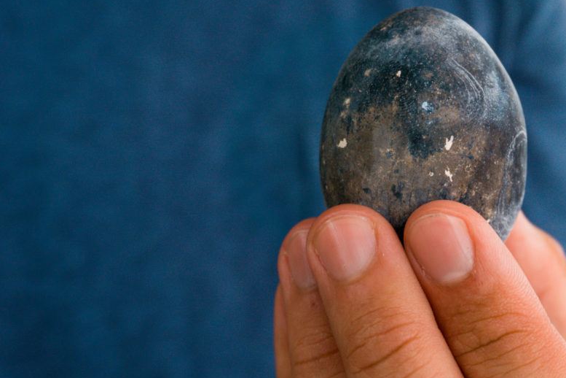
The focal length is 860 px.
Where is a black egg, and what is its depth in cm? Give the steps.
Pixel: (425, 124)
Opposite edges: (358, 43), (512, 225)
Apparent span = sqrt((512 - 358)**2 + (225 - 43)**2) = 238 px
Real span ~ 5.0 cm
Depth = focal length * real span / apparent span = 860 * 5.0 / 238 = 18.1 cm
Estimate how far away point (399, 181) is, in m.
0.176
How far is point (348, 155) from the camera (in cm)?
18.0
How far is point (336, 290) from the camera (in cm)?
17.3
